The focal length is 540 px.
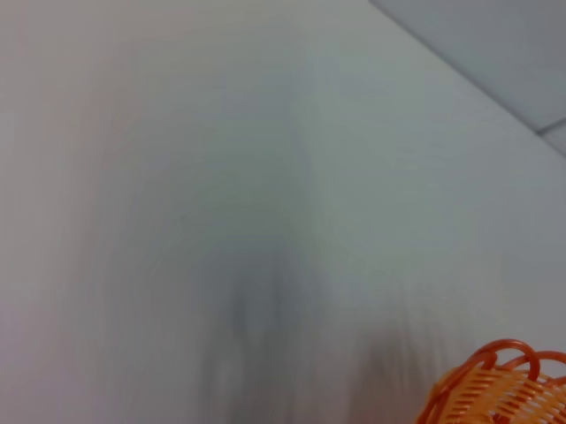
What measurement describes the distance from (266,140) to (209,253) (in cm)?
6.9

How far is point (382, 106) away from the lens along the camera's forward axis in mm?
326

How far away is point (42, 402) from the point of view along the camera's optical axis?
0.143m

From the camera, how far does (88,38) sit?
20.1cm

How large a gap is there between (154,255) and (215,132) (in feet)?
0.215

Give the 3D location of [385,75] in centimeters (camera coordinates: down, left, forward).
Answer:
(-8.8, -6.9, 34.4)

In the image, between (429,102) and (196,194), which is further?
(429,102)

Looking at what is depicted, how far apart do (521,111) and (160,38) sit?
0.379m

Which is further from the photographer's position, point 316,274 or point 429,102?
point 429,102

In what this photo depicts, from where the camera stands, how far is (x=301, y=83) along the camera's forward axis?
0.914ft

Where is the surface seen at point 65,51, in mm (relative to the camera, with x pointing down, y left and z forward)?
(-57, 75, 192)

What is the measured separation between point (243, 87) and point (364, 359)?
0.434ft

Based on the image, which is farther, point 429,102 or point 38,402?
point 429,102

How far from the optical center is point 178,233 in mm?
192

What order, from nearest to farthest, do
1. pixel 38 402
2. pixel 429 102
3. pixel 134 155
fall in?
1. pixel 38 402
2. pixel 134 155
3. pixel 429 102

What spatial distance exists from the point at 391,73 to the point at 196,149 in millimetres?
186

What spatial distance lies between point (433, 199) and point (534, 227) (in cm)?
13.4

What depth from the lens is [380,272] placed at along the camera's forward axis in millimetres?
260

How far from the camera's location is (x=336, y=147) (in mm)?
277

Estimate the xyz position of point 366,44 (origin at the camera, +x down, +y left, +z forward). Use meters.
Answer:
(-0.108, -0.057, 0.344)

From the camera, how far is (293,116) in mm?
263

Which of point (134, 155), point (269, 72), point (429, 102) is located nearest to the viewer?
point (134, 155)

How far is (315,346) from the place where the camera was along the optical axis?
0.213m
